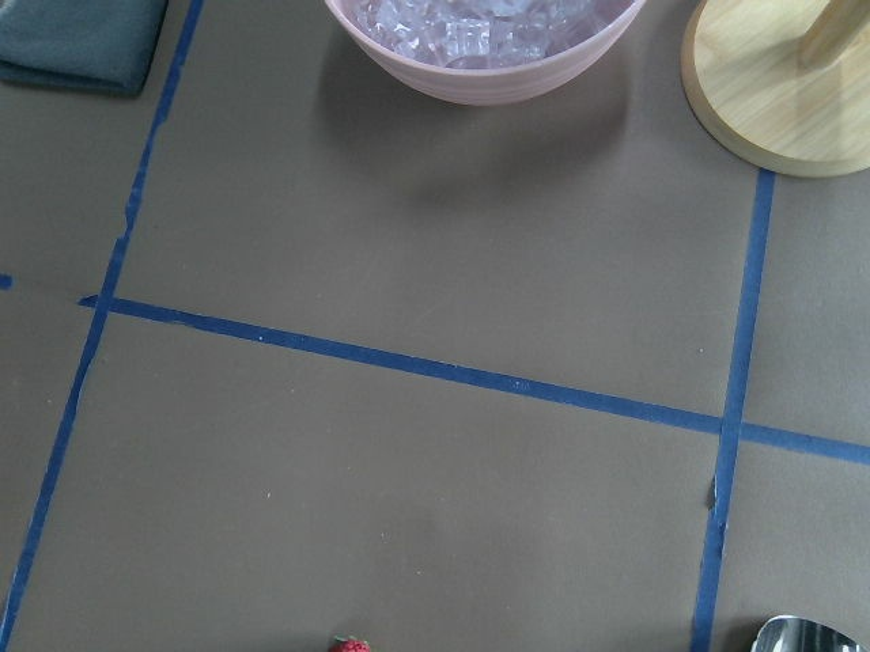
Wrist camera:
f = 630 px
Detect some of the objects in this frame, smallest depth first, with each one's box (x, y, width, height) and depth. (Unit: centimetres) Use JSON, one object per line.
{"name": "pink bowl", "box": [325, 0, 321, 105], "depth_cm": 32.8}
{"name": "wooden paper towel holder", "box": [681, 0, 189, 177], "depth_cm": 37.7}
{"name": "dark teal cloth", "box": [0, 0, 167, 94], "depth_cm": 43.4}

